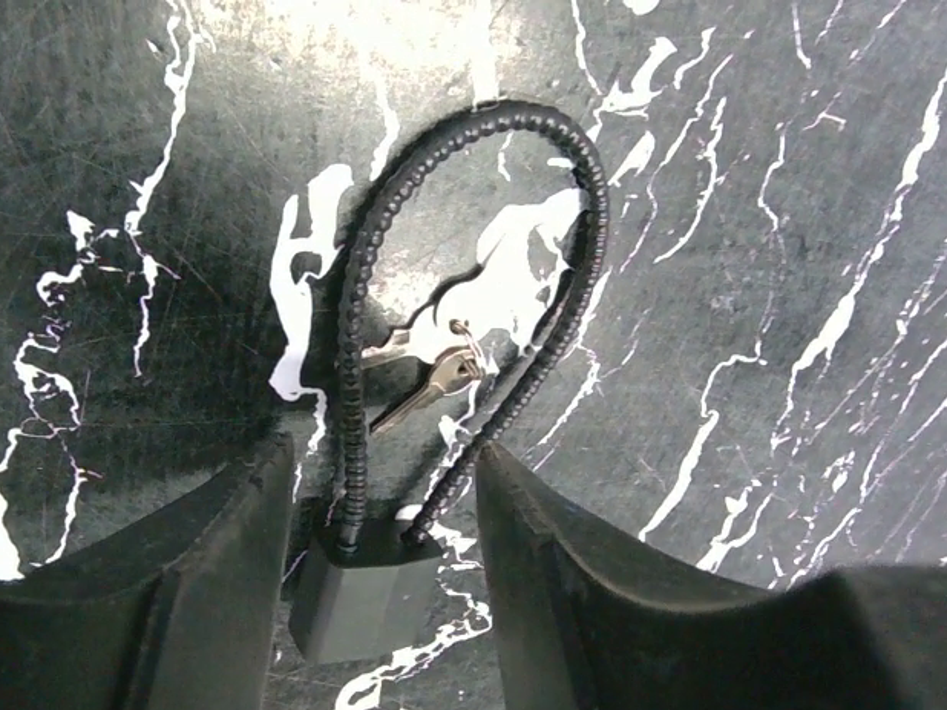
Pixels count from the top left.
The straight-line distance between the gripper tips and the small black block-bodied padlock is 3.7cm.
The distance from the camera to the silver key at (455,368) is 16.2cm.
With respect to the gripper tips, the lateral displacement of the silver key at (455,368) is 1.8cm right.
